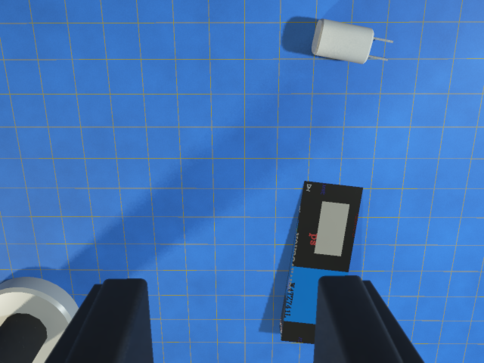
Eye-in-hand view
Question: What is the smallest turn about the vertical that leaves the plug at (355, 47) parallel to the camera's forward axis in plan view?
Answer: 81 deg

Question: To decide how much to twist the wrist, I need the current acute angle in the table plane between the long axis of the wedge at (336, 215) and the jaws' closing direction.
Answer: 83 deg

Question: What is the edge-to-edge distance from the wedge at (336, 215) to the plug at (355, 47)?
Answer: 10.0 cm

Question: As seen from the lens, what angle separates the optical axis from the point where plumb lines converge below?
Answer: 20 deg

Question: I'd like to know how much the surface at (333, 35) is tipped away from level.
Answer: 3 deg

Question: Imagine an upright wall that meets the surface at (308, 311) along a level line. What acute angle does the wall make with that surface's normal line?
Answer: 9 deg

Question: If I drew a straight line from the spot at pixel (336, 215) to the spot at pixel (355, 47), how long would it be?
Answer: 14.0 cm

